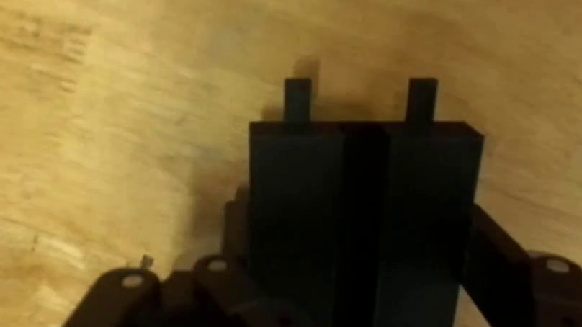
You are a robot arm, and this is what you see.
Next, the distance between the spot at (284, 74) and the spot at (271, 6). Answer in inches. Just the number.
0.9

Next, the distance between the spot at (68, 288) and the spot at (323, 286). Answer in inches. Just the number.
3.9

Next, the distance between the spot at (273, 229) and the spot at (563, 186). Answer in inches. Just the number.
4.2

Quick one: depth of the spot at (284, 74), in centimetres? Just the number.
17.3

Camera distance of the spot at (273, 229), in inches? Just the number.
5.7

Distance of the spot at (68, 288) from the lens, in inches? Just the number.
7.5

